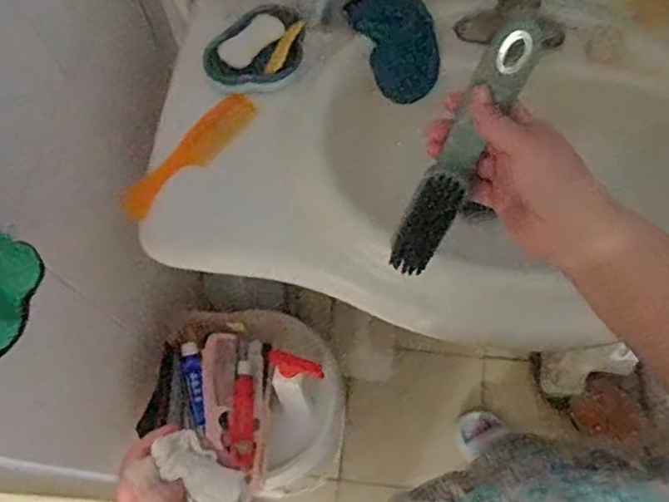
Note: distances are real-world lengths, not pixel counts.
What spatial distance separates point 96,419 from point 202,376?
18.5 centimetres

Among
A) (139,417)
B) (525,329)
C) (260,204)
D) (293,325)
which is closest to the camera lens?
(525,329)

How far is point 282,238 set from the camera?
685mm

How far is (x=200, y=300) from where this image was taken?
3.357ft

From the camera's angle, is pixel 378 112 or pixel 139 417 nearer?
pixel 378 112

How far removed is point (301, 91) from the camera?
2.374ft

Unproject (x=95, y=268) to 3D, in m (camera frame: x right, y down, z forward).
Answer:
(-0.341, 0.024, 0.887)

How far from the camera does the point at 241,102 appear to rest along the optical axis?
72.9 centimetres

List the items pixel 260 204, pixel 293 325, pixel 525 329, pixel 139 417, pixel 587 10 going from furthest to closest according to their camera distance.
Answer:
pixel 293 325
pixel 139 417
pixel 587 10
pixel 260 204
pixel 525 329

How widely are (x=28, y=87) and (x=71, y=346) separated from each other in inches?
13.96

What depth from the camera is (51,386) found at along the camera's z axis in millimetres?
776

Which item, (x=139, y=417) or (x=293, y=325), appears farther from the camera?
(x=293, y=325)

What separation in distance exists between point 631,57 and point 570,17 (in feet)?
0.294

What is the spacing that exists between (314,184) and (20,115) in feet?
0.999

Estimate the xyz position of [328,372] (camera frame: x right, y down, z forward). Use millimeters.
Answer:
(-11, 216, 1104)

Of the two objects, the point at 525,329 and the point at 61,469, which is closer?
the point at 525,329

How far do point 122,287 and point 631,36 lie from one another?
2.505 feet

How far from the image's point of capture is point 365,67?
0.728m

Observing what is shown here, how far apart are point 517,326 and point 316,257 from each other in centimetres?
21.8

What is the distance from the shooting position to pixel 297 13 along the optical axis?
75.4 cm

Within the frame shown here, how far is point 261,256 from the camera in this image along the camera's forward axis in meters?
0.680

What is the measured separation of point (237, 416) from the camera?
96.4cm

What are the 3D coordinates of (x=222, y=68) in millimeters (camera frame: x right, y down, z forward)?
(-132, -216, 736)
